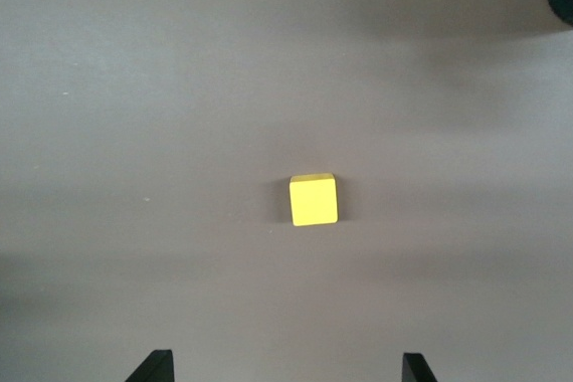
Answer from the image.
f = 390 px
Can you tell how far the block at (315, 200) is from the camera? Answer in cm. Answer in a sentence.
It's roughly 42.5 cm from the lens.

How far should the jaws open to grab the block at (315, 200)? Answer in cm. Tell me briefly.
5.5 cm or so.

